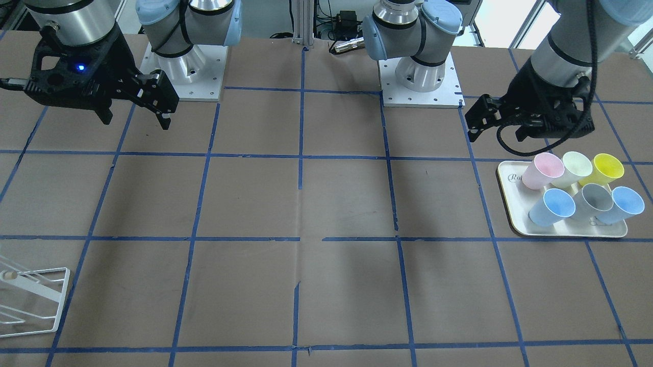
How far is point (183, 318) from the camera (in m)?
0.750
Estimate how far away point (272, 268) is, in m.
0.815
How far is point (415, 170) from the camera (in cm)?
96.3
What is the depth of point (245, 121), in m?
1.031
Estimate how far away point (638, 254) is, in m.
0.874
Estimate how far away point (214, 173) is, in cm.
93.6
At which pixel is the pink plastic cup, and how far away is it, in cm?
(544, 169), 93.1 cm
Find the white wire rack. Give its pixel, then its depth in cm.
(31, 301), 74.3 cm
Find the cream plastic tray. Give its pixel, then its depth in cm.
(517, 199), 93.6 cm
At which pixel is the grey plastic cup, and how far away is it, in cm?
(591, 201), 88.4 cm
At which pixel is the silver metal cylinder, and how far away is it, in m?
(354, 43), 1.175 m
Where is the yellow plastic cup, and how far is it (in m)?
(606, 168), 0.934 m
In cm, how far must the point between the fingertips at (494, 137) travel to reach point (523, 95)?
14.3
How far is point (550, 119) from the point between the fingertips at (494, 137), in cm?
17.7
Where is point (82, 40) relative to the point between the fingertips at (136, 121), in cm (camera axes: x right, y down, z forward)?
3.0, -6.0, -16.7
